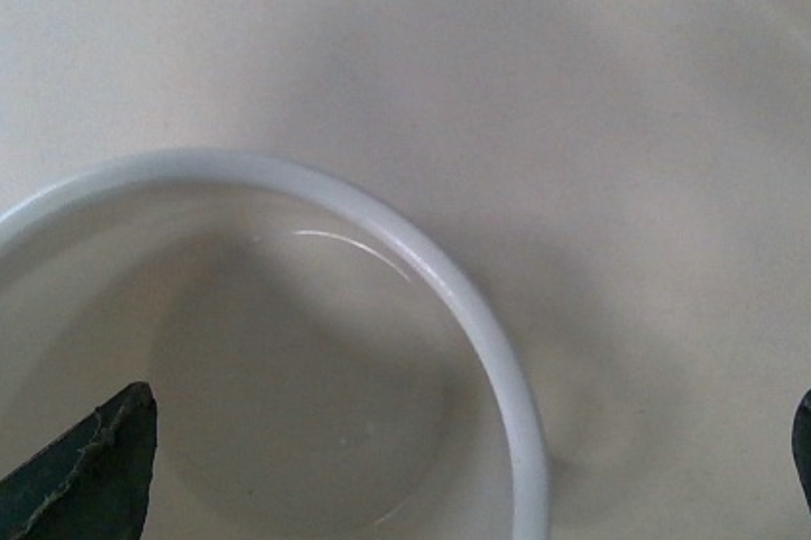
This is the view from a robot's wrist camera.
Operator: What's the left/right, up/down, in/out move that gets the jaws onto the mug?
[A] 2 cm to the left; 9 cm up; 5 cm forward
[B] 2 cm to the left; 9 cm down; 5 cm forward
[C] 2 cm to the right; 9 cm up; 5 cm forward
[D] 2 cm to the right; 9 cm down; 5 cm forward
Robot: B
